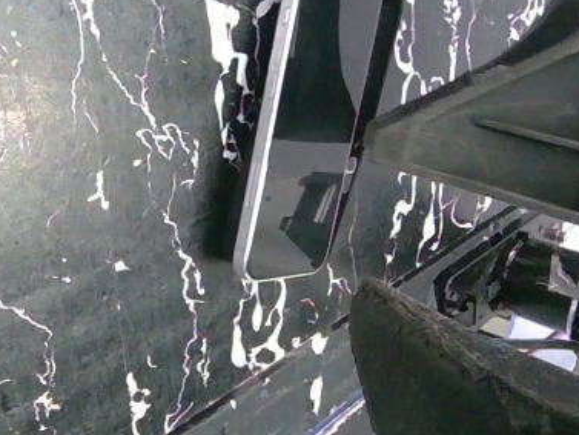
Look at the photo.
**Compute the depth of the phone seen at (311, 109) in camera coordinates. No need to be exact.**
~30 centimeters

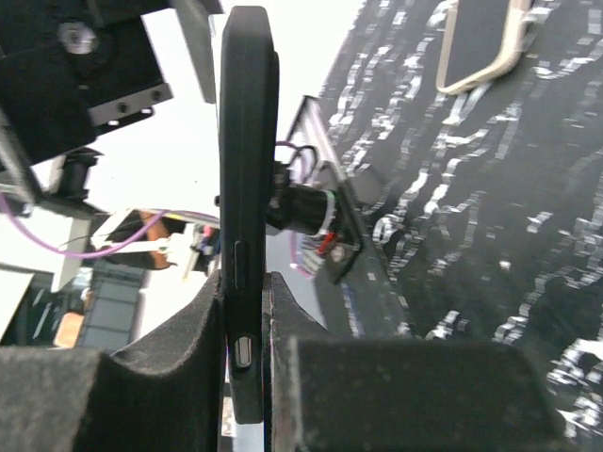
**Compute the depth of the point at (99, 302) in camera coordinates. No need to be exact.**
~253 centimeters

